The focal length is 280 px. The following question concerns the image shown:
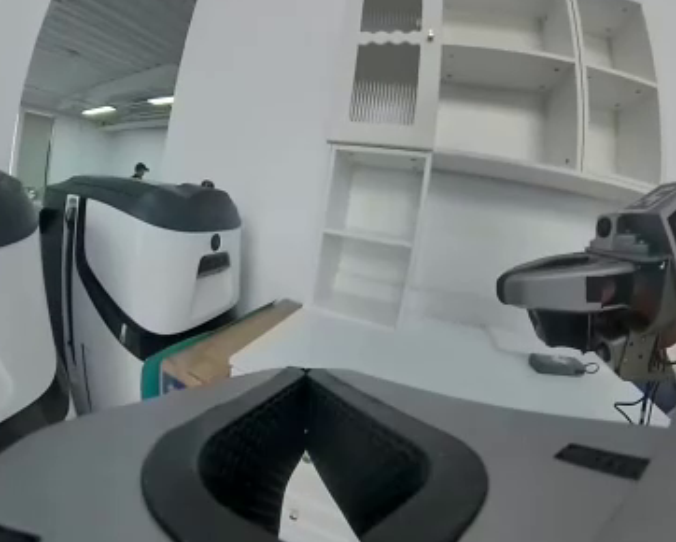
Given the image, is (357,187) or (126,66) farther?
(126,66)

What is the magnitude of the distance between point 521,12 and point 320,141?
3.099 feet

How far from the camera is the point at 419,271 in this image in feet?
3.330

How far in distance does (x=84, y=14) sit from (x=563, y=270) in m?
3.614

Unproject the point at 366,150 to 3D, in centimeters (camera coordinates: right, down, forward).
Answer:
(8.7, -33.9, 74.8)

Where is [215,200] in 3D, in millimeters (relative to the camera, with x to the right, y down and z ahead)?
(-388, -217, 817)

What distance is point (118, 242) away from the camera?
1.989 ft

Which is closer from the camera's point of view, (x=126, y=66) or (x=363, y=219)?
(x=363, y=219)

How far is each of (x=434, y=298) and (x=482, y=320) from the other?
0.193 meters

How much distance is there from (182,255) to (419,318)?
0.777m

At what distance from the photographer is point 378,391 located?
9.8cm

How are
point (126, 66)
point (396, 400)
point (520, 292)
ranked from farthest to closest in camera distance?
point (126, 66), point (520, 292), point (396, 400)

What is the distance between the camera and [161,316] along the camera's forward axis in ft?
2.227

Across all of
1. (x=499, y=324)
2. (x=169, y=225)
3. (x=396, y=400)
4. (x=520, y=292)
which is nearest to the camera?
(x=396, y=400)

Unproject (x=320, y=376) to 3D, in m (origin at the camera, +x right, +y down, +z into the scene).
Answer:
(-0.007, 0.042, 0.111)

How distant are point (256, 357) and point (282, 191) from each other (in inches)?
29.37

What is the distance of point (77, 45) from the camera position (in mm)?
1796

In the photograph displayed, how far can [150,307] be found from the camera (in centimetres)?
65.6

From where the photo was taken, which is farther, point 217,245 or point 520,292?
point 217,245

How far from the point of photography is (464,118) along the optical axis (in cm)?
87.0

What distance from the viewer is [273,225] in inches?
45.13

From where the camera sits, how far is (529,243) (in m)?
0.892

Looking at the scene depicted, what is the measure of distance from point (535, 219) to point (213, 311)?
1127 mm
